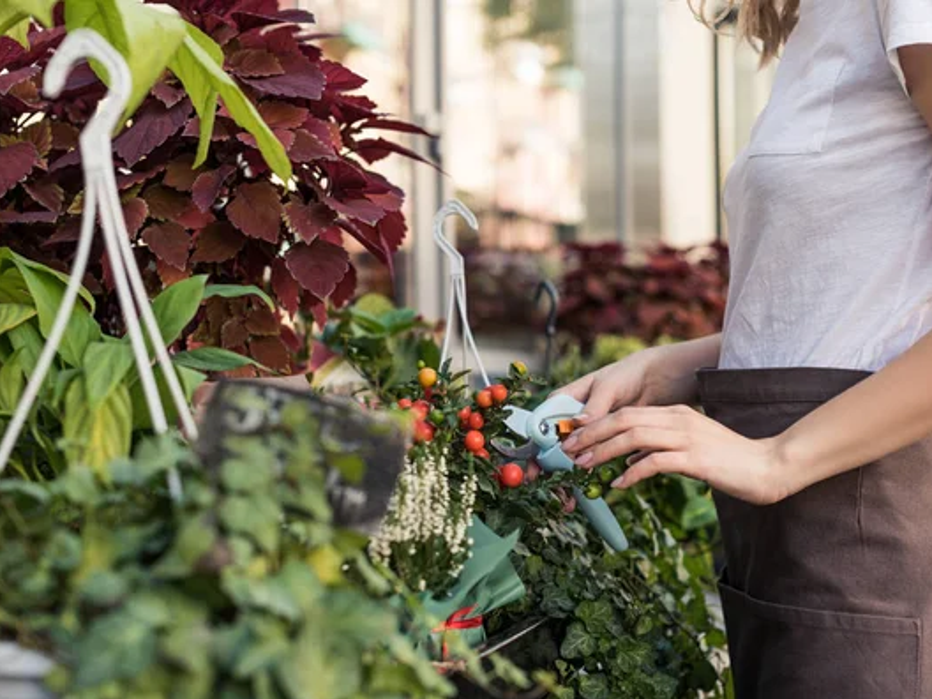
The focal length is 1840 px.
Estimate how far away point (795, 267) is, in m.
1.491
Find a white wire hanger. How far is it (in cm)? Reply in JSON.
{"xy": [456, 285], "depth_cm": 161.9}
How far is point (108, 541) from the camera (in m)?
1.047
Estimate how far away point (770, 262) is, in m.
1.507
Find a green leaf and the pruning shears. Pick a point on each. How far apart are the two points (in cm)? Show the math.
Green leaf: at (235, 101), depth ≈ 123.7 cm
Pruning shears: at (558, 459), depth ≈ 147.9 cm
Offset in the image plane ≈ 34.0 cm
Depth offset = 147.9 - 123.7 = 24.2 cm
Distance = sqrt(offset in the image plane^2 + depth offset^2) = sqrt(34.0^2 + 24.2^2) = 41.7 cm
